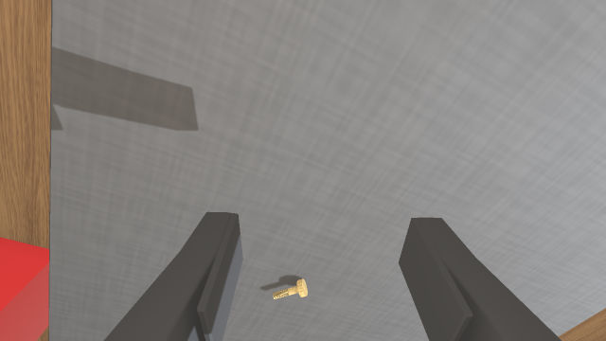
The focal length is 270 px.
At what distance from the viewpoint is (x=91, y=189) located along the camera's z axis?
0.183 meters

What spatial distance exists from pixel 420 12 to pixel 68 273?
32.0cm

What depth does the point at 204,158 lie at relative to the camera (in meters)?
0.174

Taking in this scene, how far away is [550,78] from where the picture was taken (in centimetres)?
15.6

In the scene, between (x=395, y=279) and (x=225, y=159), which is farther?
(x=395, y=279)

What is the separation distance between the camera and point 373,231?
0.213 metres

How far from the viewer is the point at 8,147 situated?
1.098 metres

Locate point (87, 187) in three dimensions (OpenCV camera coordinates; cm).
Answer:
(-14.8, 1.1, 18.2)

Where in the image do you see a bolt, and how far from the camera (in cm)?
(292,290), 23.3 cm

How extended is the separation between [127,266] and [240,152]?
5.88 inches

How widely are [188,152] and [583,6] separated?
0.235 meters

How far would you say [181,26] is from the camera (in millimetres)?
136

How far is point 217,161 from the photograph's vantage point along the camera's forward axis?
0.176 meters

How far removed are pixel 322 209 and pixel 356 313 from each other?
139 mm

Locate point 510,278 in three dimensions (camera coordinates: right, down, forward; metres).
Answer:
(0.196, 0.102, 0.250)

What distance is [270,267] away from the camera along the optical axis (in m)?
0.229

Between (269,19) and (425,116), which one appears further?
(425,116)

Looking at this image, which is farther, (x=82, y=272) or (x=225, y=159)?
(x=82, y=272)
